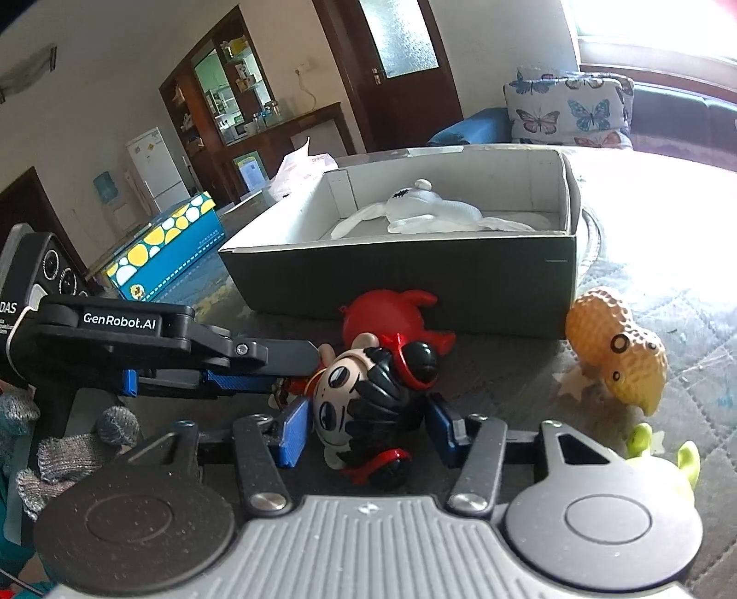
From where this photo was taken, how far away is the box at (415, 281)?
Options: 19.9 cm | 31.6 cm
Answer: 19.9 cm
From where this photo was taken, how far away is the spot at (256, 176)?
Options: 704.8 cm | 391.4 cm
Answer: 391.4 cm
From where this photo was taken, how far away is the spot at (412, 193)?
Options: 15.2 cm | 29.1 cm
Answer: 29.1 cm
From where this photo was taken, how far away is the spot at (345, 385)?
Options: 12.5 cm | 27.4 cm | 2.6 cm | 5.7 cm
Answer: 12.5 cm
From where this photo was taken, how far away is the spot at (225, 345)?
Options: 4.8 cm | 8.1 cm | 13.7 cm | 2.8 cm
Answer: 13.7 cm
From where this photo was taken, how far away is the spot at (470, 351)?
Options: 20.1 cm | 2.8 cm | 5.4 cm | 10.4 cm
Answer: 20.1 cm
